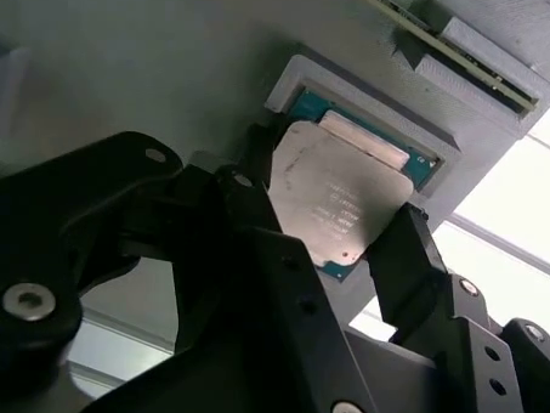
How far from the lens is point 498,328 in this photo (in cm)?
11.4

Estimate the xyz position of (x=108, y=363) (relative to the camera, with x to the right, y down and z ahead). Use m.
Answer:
(-0.078, 0.074, 0.227)

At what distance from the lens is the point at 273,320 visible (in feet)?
0.25

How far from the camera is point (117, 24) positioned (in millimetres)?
139

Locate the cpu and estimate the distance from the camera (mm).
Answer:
(338, 192), 147 mm

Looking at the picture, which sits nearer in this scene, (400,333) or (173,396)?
(173,396)

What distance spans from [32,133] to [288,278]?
0.378 feet

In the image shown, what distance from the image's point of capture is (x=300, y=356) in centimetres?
6.9

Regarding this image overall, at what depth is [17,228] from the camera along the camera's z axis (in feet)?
0.25

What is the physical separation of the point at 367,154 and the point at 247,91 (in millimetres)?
41

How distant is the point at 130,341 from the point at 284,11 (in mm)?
158

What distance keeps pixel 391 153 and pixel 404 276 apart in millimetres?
36

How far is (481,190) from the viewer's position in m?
0.16

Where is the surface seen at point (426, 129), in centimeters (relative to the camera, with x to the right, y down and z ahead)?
(4.4, -2.3, 13.9)

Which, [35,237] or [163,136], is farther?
[163,136]

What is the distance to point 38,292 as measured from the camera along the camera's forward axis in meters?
0.07

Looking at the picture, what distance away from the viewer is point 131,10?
0.14m

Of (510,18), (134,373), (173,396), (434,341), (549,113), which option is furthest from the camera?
(134,373)
